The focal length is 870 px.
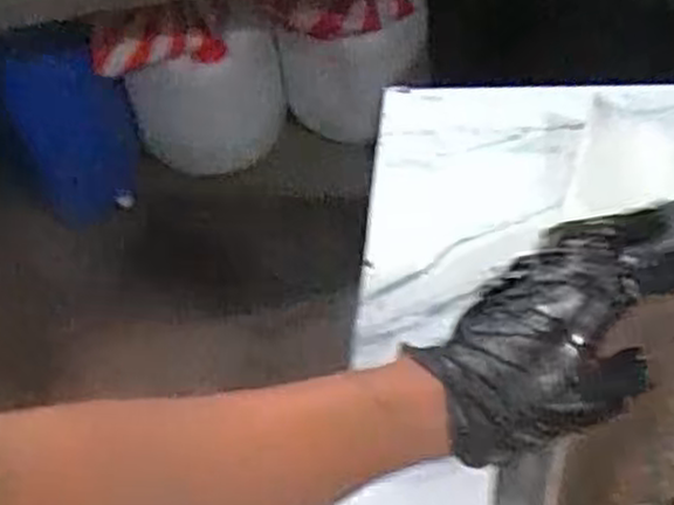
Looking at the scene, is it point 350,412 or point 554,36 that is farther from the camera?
point 554,36

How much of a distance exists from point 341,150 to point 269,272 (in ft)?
1.272

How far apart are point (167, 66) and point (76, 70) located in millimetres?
544

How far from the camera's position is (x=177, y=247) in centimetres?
221.6

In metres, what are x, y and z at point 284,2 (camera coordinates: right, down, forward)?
(-0.104, -0.506, 1.738)

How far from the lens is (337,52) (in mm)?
1815

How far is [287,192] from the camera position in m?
2.112

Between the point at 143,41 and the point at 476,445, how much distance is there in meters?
1.394

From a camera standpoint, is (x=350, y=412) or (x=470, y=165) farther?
(x=470, y=165)

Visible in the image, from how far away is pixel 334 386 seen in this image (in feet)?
1.328

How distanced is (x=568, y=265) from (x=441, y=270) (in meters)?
0.304

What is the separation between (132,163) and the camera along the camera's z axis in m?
1.751

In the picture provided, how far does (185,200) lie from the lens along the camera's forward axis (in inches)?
85.15

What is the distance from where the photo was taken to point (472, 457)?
1.346 ft

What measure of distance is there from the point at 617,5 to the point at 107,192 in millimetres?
1055

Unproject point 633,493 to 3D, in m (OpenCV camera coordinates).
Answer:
(0.182, 0.146, 0.535)

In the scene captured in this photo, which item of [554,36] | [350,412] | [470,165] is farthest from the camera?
[554,36]

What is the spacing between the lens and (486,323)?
17.00 inches

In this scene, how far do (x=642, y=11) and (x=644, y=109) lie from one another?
0.936 metres

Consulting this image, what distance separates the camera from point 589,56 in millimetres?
1782

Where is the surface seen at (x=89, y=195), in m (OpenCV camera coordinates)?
(-0.448, -0.108, 1.639)

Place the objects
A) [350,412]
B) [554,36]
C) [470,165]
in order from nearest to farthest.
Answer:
[350,412], [470,165], [554,36]
